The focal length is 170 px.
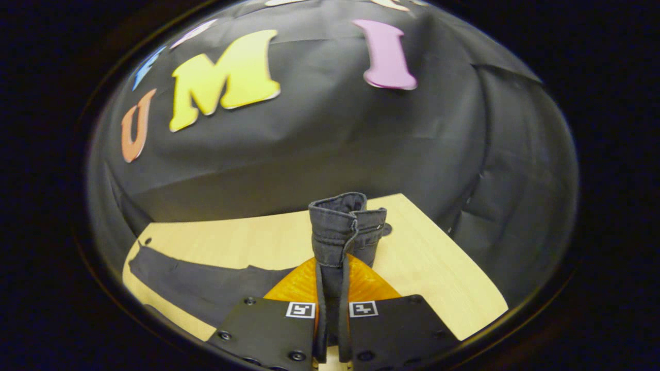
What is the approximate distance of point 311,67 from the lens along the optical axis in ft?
0.917

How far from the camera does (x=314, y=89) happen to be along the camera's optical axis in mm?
314

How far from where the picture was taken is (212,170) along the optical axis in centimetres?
36.3

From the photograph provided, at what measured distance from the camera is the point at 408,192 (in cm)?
48.9

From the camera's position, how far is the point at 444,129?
1.310ft

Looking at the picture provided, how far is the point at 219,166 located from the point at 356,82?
1.374ft

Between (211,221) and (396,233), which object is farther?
(211,221)

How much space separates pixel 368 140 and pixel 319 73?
22.8cm

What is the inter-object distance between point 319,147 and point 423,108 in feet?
1.056

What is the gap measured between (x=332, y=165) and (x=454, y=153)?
43.0 cm

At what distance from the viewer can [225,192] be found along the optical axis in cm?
39.9

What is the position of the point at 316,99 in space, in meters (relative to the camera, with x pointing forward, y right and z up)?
(0.327, -0.033, 0.234)

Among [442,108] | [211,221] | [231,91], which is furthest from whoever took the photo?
[211,221]

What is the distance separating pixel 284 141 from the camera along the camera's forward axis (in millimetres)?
364

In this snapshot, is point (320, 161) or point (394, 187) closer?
point (320, 161)

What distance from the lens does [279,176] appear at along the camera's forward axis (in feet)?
1.326

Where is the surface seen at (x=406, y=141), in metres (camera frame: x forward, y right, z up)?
(0.405, 0.208, 0.151)

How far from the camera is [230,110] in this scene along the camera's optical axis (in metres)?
0.303

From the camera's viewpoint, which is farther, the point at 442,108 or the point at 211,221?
the point at 211,221

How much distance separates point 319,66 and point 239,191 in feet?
1.368

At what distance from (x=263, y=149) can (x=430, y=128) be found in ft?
1.520

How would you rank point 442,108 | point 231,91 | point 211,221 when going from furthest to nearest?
1. point 211,221
2. point 442,108
3. point 231,91

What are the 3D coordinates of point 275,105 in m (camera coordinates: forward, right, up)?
(0.319, -0.128, 0.218)
